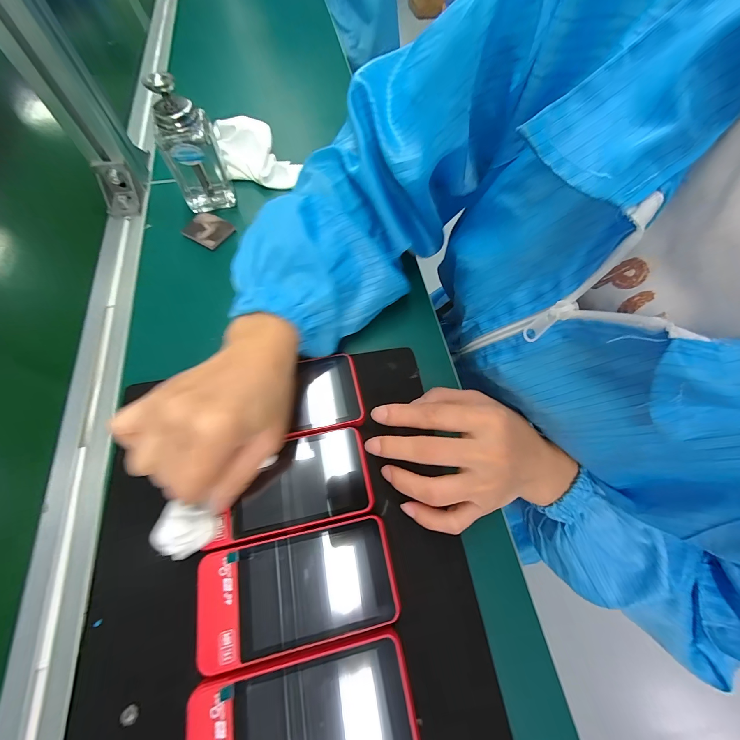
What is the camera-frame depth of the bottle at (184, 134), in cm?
33.6
